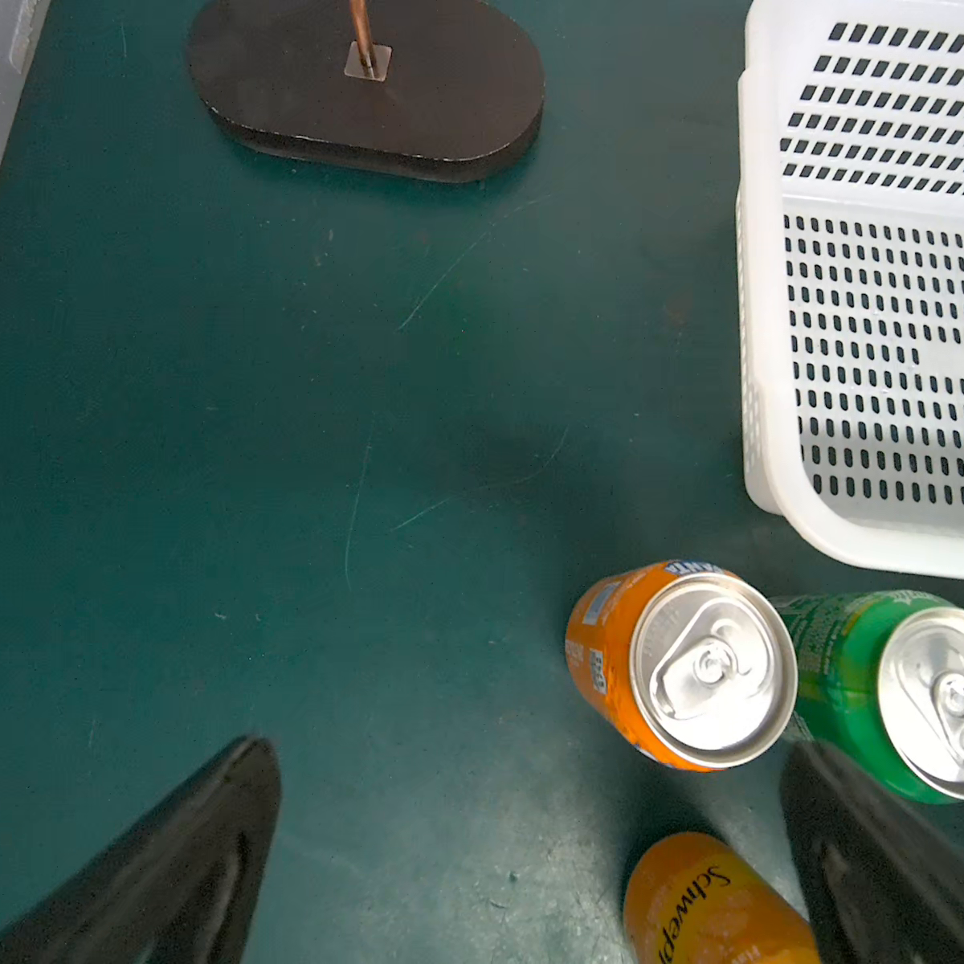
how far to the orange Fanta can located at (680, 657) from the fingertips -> approximately 3.4 inches
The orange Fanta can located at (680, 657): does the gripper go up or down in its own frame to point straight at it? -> down
